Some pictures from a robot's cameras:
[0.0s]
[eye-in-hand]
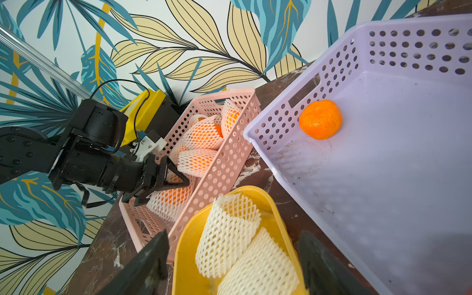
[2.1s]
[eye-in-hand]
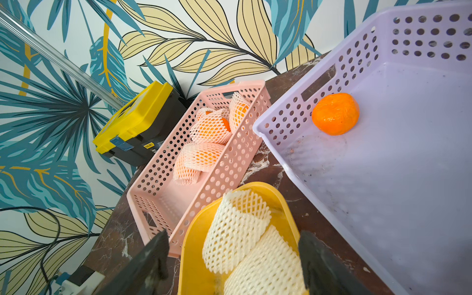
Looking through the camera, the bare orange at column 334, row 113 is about 24.0 cm away.
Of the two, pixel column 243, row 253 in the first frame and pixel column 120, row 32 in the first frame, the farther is pixel column 120, row 32 in the first frame.
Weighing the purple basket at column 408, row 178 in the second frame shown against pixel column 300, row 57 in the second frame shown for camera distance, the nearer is the purple basket at column 408, row 178 in the second frame shown.
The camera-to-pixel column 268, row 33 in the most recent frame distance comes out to 42.5 cm.
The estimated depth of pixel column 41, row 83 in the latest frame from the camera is 57.7 cm.
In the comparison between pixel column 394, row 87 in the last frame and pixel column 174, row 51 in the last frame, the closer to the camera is pixel column 394, row 87 in the last frame.
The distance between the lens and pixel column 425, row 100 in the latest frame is 22.1 cm.
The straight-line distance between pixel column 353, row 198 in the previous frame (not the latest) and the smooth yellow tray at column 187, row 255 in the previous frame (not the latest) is 24.8 cm.
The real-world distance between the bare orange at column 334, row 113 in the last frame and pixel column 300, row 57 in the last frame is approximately 28.1 cm.
